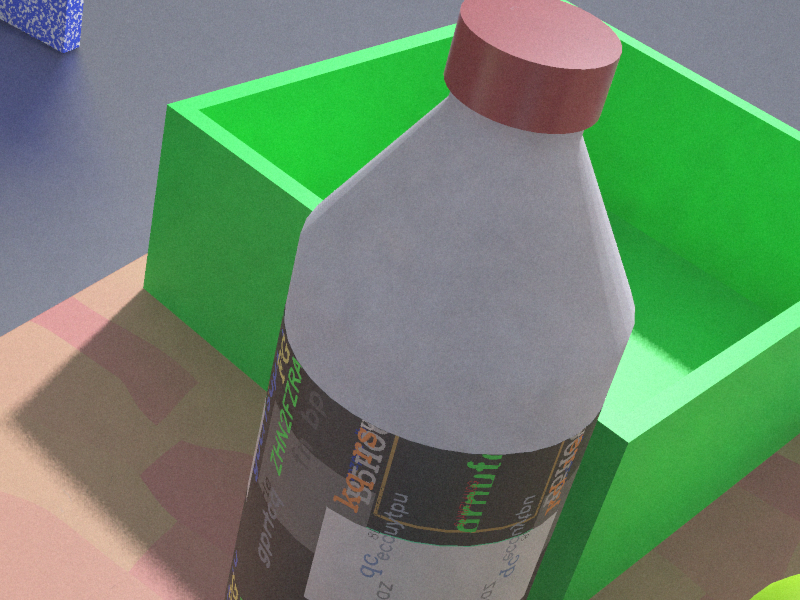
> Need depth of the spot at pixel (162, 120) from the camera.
About 2.39 m
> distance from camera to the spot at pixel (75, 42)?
About 2.51 m
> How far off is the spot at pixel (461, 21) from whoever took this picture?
About 0.25 m
